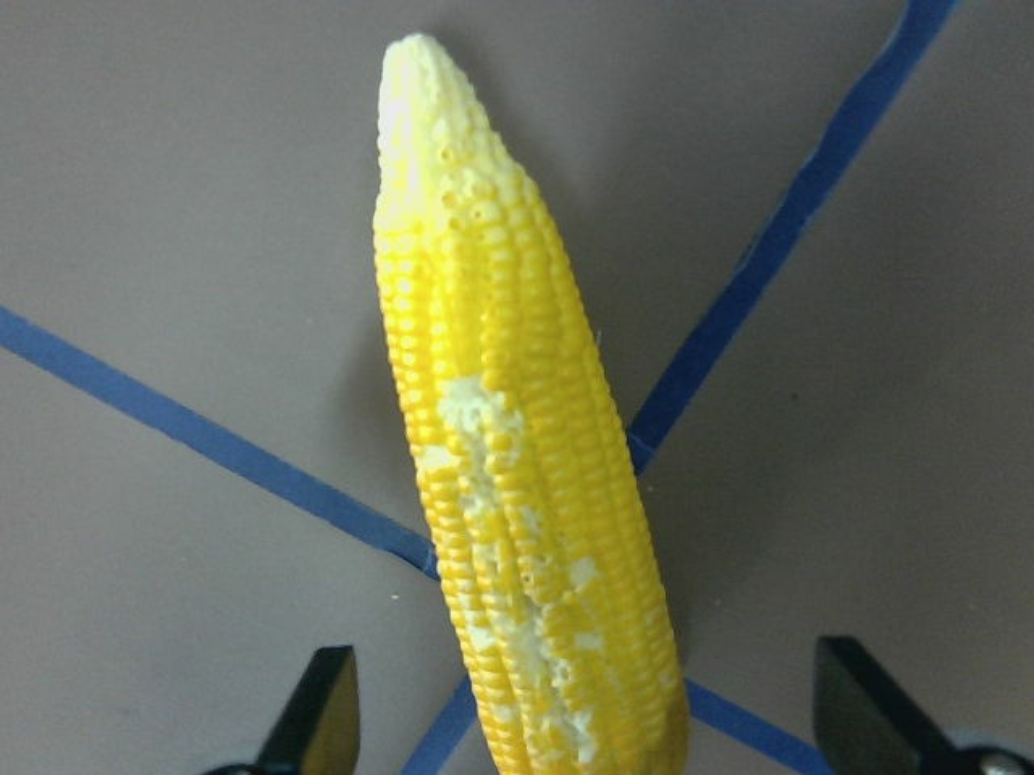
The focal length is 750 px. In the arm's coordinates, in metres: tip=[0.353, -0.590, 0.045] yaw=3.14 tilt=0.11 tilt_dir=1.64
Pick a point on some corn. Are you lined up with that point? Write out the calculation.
Corn: pixel (546, 565)
Where the gripper would land: (577, 647)
Offset right in the picture ≈ -0.006 m
Offset up in the picture ≈ 0.019 m
Picture right, in the arm's axes = (cos(yaw), sin(yaw)) = (cos(3.14), sin(3.14)) = (-1.000, 0.002)
Picture up, in the arm's axes = (-sin(yaw), cos(yaw)) = (-0.002, -1.000)
Move = offset right × picture right + offset up × picture up = -0.006 × (-1.000, 0.002) + 0.019 × (-0.002, -1.000) = (0.006, -0.019) m
Target = tip + move = (0.353, -0.590) + (0.006, -0.019) = (0.359, -0.609) m
Length of the move = √(0.006² + (-0.019)²) = 0.01992 m
Lined up (within 0.02 m)? 0.01992 < 0.02, so yes
